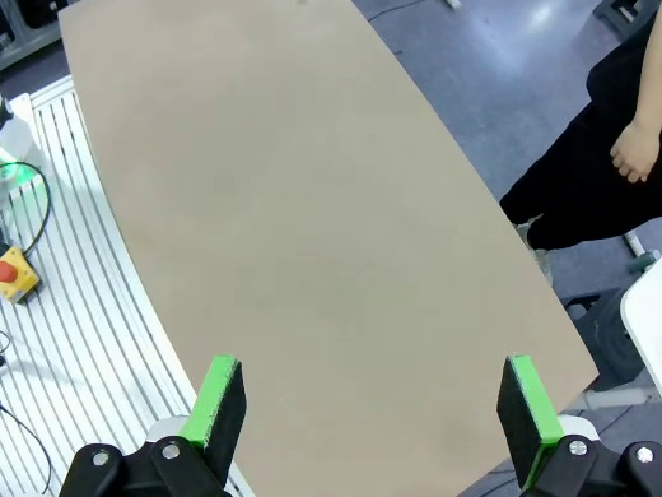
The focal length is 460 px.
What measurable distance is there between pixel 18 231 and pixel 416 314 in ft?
2.580

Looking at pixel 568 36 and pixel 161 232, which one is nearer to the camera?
pixel 161 232

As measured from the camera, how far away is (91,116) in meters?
0.733

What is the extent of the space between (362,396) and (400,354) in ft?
0.285

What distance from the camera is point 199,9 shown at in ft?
2.758

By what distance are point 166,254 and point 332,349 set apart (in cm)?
29.2

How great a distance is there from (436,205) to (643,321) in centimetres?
50.1

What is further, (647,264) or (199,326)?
(647,264)

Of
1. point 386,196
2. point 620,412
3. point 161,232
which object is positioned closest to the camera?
point 161,232

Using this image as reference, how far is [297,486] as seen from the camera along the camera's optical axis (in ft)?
1.963

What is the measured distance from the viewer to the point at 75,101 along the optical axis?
2.945ft

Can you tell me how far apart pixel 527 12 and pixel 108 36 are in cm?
243.7

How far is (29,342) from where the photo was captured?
2.391ft

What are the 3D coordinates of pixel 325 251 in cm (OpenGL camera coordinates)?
(-0.9, -0.5, -71.6)

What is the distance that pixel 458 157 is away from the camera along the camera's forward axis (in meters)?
0.811

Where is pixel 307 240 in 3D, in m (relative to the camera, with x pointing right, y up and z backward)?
(-0.037, 0.013, -0.718)

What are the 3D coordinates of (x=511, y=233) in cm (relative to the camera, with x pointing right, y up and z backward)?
(31.9, 2.6, -77.6)

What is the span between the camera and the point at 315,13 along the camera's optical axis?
877mm

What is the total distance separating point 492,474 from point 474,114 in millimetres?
1534

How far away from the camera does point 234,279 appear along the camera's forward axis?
0.682 metres

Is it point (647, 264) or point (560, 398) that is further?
point (647, 264)

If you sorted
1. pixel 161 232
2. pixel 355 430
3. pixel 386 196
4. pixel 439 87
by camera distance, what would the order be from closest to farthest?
pixel 355 430
pixel 161 232
pixel 386 196
pixel 439 87

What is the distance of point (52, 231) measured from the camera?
31.51 inches
